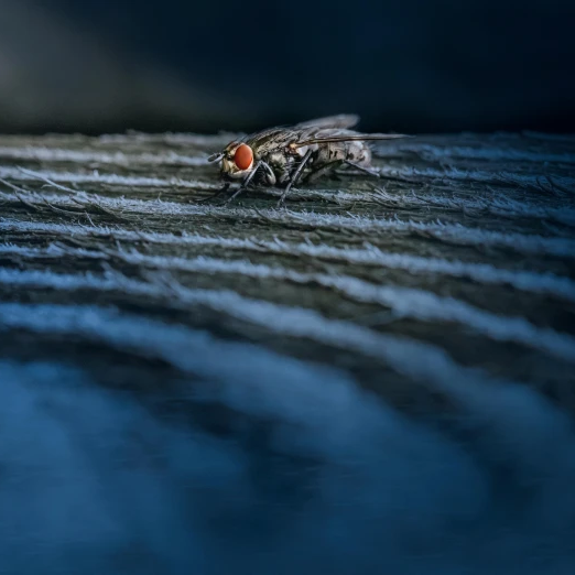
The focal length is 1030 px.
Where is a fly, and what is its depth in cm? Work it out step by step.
Pixel: (294, 153)
Opposite edges: (219, 171), (404, 136)
Apparent span = sqrt((404 - 219)^2 + (171 - 136)^2) = 188 px
Actual span: about 1.1 cm
Distance from the camera = focal length * actual span / apparent span = 1030 * 1.1 / 188 = 6.0 cm
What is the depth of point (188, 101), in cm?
6.1
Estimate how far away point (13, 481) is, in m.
0.04
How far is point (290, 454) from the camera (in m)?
0.04
